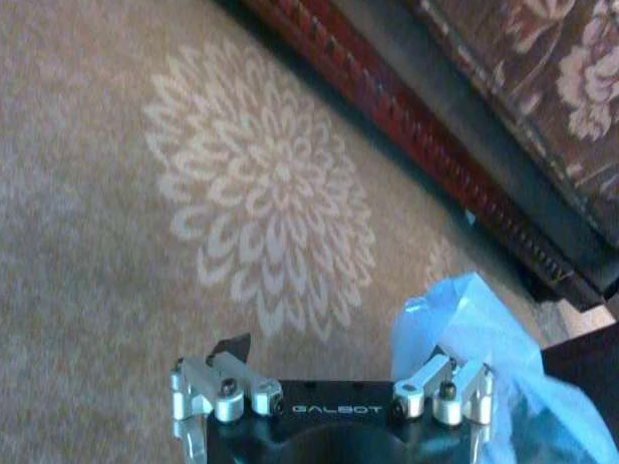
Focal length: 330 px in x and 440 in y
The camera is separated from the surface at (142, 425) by 311 mm.
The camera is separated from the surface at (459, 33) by 494 mm.
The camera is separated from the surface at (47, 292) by 302 mm.
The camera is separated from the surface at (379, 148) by 836 mm.
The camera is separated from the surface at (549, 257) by 984 mm.
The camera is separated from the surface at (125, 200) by 381 mm.
